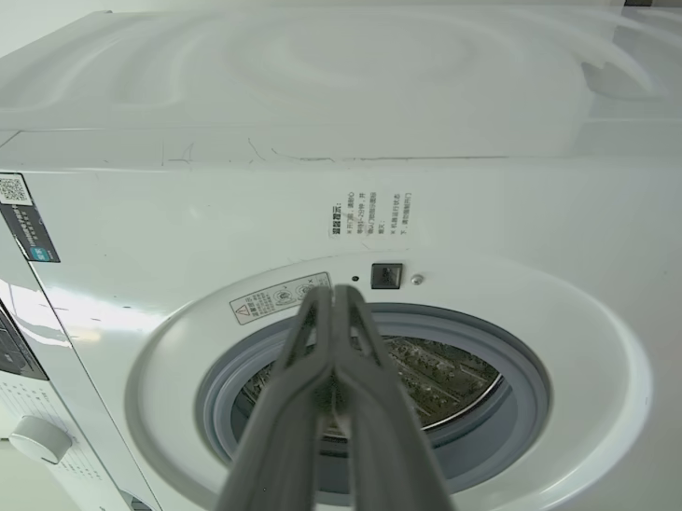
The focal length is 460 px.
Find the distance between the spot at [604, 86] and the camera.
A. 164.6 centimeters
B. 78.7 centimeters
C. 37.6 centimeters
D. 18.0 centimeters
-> C.
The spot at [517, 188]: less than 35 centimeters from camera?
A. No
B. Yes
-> B.
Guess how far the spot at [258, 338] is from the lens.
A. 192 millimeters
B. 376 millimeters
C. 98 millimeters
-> B.
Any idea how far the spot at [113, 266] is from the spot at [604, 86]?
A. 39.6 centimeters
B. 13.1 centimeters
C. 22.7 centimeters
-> A.
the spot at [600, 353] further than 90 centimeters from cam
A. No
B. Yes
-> A.
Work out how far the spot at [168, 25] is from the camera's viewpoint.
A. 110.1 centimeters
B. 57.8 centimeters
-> B.
